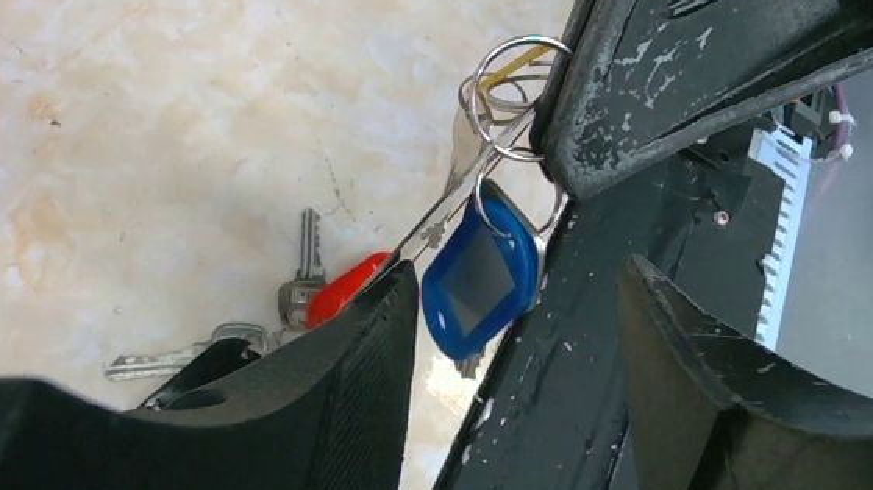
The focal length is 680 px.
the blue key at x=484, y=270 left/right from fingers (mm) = 7 left
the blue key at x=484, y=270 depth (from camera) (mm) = 124
